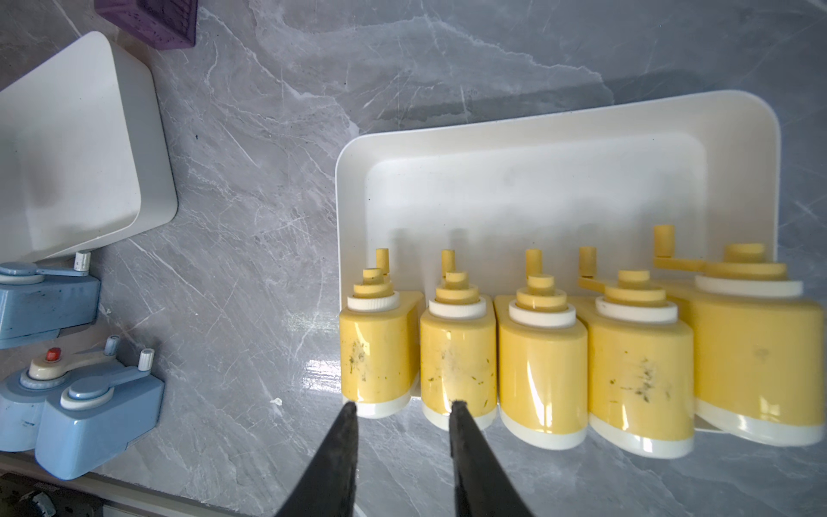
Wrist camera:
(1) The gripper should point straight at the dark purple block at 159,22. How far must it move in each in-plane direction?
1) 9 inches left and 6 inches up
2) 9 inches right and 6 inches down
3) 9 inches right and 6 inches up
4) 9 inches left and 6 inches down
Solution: 1) 9 inches left and 6 inches up
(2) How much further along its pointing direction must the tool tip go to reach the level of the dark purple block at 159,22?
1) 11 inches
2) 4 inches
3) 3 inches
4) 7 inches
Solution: 1) 11 inches
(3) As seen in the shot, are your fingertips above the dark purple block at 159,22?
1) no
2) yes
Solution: 1) no
